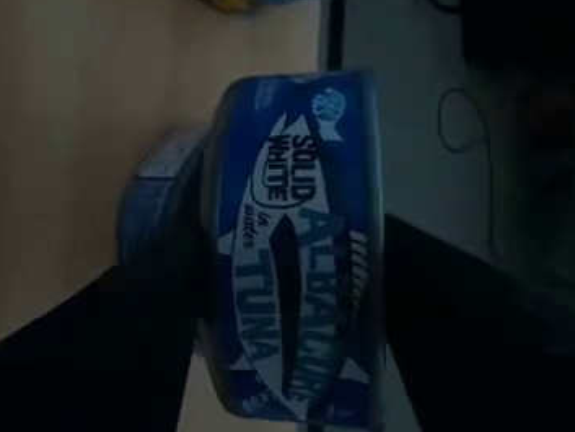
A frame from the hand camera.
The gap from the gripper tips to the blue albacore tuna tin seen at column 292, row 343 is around 2.5 cm.
